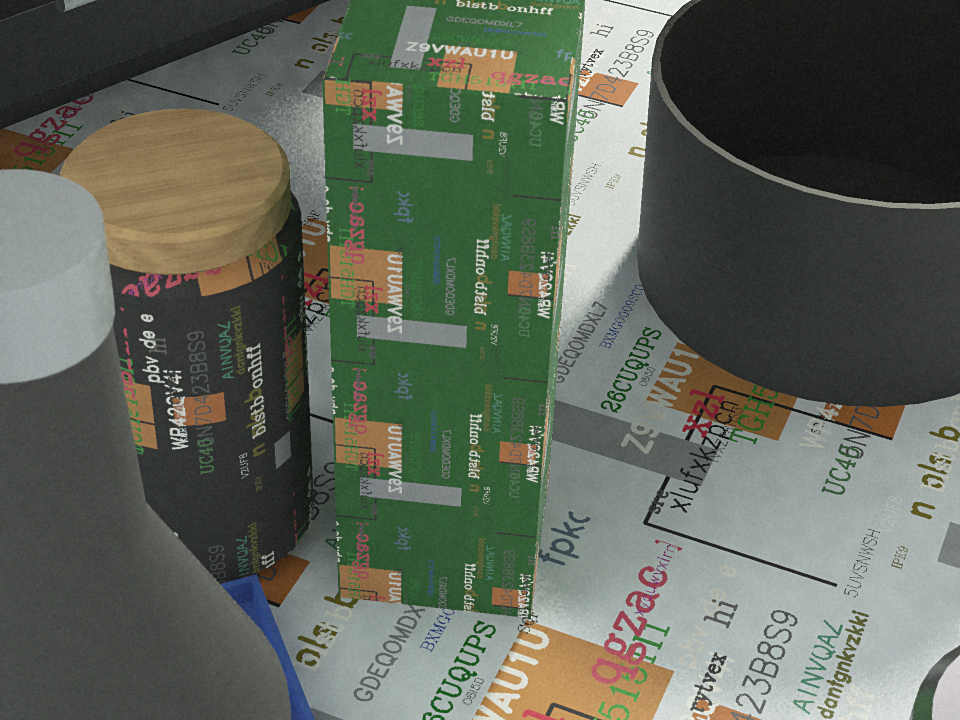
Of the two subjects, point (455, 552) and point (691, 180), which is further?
point (691, 180)

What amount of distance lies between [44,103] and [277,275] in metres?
0.33

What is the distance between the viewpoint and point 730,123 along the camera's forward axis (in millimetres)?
788

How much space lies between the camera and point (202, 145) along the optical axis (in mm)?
550

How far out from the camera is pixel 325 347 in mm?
708

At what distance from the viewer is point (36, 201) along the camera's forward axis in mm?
271

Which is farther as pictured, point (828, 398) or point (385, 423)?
point (828, 398)

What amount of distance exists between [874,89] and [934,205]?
17.0 centimetres

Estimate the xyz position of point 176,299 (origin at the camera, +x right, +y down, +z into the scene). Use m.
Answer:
(-0.088, -0.018, 0.526)

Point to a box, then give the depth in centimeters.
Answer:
(447,291), 51.9 centimeters

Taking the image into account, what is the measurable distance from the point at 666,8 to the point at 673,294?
0.25m

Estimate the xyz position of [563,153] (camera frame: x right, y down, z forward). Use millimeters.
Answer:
(22, -55, 483)

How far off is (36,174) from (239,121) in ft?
0.94

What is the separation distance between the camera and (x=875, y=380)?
0.68 meters

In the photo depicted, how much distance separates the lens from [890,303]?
0.66 meters

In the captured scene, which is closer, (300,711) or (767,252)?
(300,711)

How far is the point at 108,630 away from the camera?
0.988 ft

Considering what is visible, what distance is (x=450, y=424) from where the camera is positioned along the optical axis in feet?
1.81
